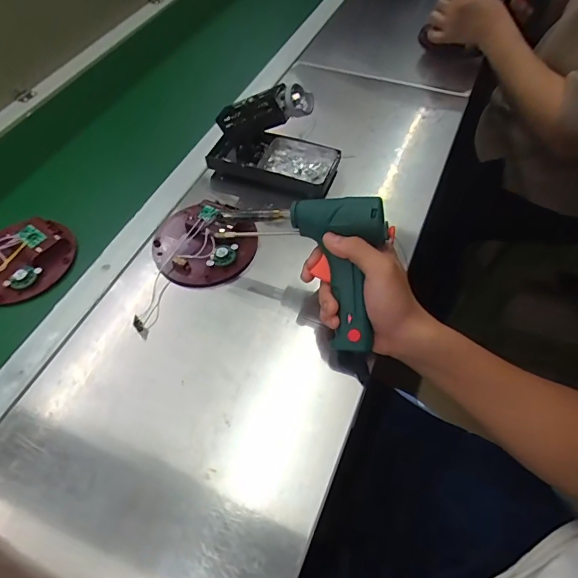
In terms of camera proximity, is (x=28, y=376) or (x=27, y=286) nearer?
(x=28, y=376)

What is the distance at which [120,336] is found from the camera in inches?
17.36

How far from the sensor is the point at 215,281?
1.523 feet

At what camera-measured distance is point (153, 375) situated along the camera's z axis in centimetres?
42.9

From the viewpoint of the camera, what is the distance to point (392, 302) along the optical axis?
0.360 meters

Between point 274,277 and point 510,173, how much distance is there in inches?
18.61

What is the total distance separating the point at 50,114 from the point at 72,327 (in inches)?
22.74

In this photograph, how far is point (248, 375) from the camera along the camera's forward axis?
40.5 centimetres

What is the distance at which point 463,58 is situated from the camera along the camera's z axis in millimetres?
651

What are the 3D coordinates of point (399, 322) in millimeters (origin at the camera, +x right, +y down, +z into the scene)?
(98, 30, 369)

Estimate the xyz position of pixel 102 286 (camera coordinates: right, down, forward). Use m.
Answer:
(-0.210, -0.002, 0.470)

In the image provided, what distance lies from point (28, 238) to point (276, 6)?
842 mm

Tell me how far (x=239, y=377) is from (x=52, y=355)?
19.2 cm

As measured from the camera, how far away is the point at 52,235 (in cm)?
49.7

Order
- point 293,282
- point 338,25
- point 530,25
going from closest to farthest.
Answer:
point 293,282, point 530,25, point 338,25

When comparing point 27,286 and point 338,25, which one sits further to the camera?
point 338,25

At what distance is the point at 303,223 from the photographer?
404 mm

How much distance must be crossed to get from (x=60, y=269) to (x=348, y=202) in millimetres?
345

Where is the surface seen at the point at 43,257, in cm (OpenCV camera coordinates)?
(-28.6, -3.7, 48.5)

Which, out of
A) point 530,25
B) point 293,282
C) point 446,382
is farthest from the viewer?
point 530,25

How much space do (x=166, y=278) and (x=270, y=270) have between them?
12.9 cm

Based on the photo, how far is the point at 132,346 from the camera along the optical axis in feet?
1.437

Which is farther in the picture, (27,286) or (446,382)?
(27,286)
